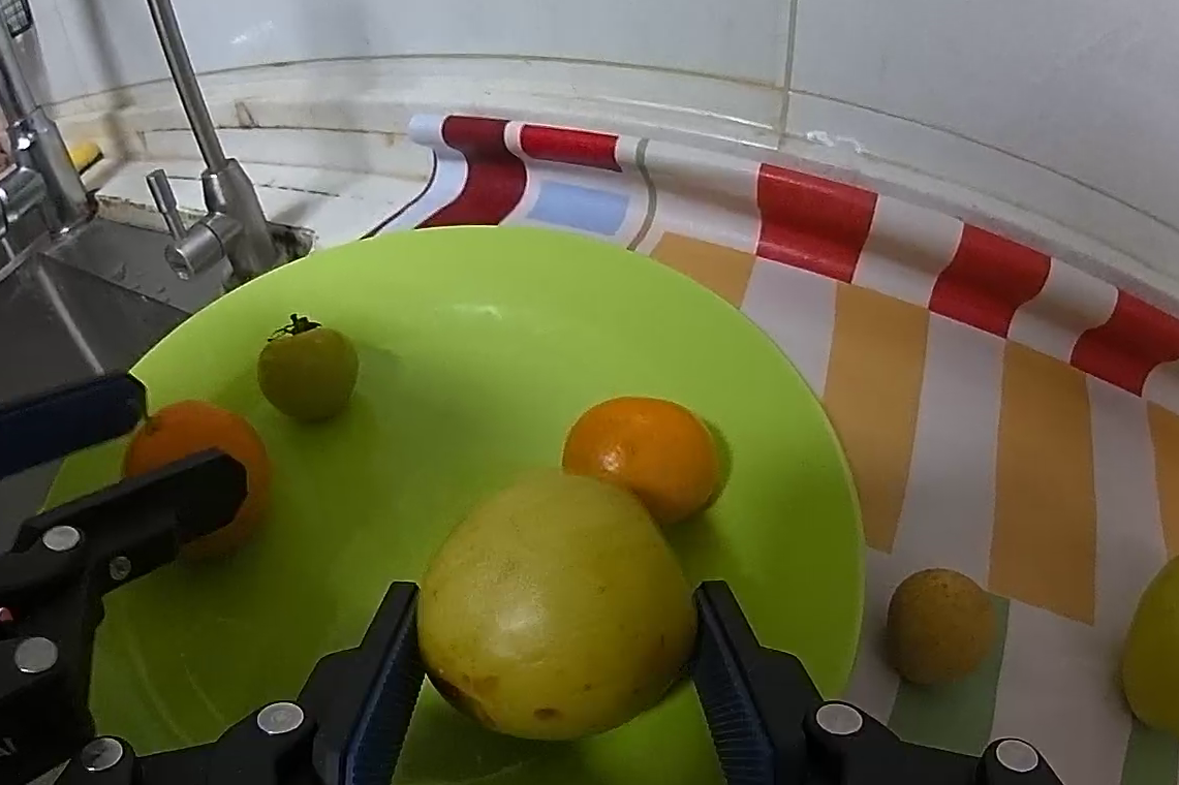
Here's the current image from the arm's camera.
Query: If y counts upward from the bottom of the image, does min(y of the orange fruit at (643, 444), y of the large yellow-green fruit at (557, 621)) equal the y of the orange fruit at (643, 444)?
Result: No
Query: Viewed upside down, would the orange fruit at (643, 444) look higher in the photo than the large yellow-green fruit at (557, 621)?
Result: No
